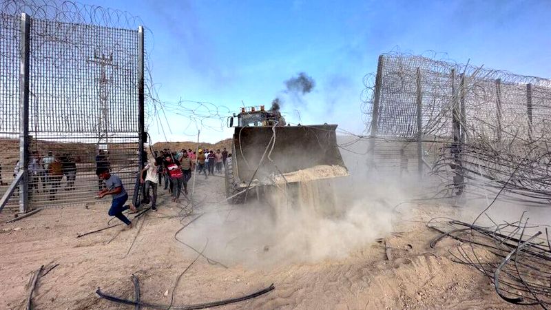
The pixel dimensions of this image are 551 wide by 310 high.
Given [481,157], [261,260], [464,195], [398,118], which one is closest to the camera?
[261,260]

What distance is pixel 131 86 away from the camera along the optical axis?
315 inches

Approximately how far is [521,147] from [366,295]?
5515 mm

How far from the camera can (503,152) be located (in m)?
5.82

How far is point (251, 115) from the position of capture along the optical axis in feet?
32.0

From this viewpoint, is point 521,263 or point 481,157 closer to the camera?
point 521,263

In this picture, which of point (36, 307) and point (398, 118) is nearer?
point (36, 307)

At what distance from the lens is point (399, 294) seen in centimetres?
336

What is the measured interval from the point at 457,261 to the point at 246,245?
3351mm

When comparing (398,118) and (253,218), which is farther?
(398,118)

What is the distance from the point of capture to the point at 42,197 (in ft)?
24.0

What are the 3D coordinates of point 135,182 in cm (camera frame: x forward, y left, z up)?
(800, 395, -79)

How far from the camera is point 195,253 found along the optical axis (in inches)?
196

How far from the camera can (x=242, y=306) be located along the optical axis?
130 inches

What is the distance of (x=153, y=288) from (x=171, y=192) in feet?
19.7

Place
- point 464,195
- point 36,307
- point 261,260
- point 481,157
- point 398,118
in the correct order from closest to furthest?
point 36,307
point 261,260
point 481,157
point 464,195
point 398,118

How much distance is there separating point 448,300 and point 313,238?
2.21 m

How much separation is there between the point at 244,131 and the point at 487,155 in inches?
208

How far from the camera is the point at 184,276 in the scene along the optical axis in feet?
13.4

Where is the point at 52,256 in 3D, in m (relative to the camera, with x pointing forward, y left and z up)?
(4.73, 3.72, -1.69)

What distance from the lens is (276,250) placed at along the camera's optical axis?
16.0 ft

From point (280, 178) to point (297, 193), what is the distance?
1.61 feet

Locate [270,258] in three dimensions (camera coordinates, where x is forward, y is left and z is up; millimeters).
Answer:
(4641, 84, -1694)
